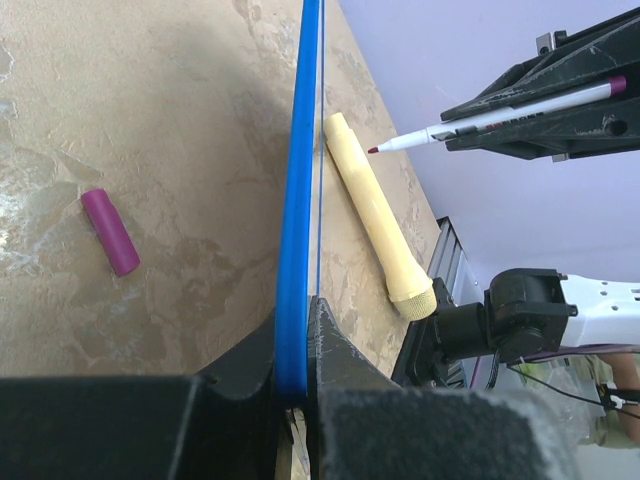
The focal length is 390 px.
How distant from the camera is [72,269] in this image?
17.1cm

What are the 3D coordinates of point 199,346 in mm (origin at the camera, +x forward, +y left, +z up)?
(212, 69, -56)

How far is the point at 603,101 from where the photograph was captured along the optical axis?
0.196 m

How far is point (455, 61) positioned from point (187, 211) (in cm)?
53.8

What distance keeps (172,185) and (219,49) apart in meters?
0.144

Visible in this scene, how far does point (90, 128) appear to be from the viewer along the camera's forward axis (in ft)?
0.649

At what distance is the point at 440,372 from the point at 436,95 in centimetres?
43.5

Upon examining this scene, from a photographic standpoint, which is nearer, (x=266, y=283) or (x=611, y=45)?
(x=611, y=45)

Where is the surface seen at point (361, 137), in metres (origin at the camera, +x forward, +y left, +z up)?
(0.506, -0.045, 0.137)

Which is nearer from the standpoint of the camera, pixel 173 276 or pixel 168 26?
pixel 173 276

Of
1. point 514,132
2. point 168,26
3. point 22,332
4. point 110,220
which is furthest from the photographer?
point 168,26

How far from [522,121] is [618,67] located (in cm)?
4.9

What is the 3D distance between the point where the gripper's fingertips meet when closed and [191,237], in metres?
0.112

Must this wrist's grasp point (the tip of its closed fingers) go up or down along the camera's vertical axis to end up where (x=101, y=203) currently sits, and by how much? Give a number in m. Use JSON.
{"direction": "up", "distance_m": 0.043}

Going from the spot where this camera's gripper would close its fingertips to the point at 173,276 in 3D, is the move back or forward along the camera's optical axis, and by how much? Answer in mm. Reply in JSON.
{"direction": "forward", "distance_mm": 64}

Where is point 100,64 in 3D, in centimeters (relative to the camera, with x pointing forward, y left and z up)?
(21.4, 12.6, 9.9)

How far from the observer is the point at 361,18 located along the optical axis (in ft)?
2.041

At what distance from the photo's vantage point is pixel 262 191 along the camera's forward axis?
299mm

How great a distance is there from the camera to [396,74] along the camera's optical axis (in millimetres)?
640

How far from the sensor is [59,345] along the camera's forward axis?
0.158m

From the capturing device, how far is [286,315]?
0.067 meters

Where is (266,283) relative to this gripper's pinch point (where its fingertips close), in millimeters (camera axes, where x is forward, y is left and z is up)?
(123, 34, -4)

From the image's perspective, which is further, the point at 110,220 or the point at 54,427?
the point at 110,220

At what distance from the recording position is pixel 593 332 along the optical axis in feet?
1.265

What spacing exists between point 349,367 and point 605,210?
70.4 centimetres

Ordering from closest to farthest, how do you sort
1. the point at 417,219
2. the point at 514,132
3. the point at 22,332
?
the point at 22,332, the point at 514,132, the point at 417,219

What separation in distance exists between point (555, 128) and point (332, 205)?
21.8 centimetres
